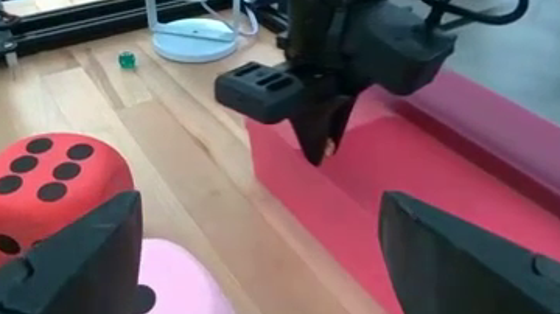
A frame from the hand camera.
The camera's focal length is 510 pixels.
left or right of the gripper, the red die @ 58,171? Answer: left
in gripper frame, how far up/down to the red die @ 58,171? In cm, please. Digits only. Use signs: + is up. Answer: -7.7
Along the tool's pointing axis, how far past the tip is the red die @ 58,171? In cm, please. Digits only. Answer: 18.0
